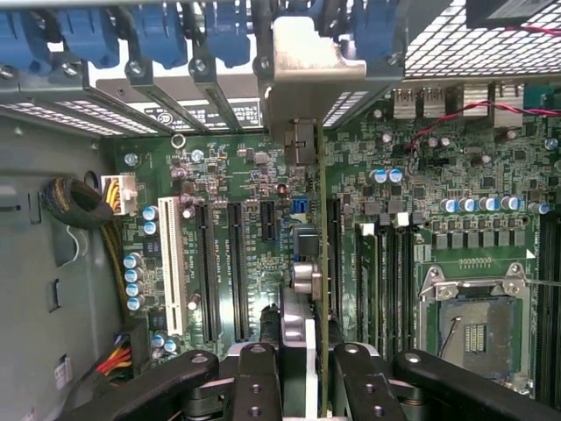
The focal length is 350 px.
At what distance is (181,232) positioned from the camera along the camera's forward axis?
218 millimetres

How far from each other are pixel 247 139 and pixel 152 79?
10.9 cm

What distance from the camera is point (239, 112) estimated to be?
0.166 metres

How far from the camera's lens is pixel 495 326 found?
0.230 meters

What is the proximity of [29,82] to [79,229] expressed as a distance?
91 millimetres

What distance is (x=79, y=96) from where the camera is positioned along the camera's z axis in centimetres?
11.6

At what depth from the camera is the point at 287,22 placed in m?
0.097

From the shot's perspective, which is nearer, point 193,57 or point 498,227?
point 193,57

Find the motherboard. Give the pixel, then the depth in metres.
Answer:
(456,220), 0.225 metres

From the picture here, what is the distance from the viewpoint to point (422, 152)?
220 millimetres

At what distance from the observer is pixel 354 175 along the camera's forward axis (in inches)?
8.72

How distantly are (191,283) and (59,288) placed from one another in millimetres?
76

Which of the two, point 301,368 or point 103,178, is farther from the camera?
point 103,178

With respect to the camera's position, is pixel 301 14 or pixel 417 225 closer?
pixel 301 14

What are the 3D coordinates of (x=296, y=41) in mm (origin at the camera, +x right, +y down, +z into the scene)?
(5, -49, 97)

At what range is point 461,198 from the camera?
0.225 m

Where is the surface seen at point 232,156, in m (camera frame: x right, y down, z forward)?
(-0.030, -0.037, 0.218)

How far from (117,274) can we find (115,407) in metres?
0.158

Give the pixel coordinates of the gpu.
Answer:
(302, 238)
